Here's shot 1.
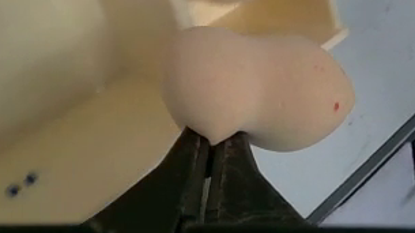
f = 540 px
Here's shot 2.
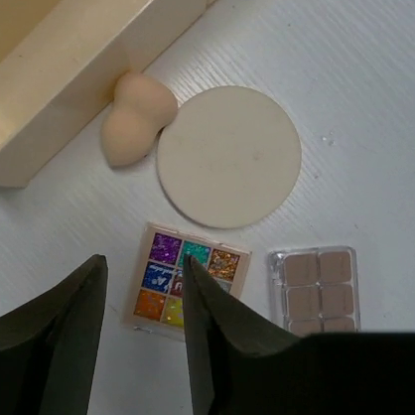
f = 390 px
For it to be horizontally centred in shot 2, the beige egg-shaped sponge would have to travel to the right.
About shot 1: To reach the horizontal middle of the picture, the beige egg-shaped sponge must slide left.
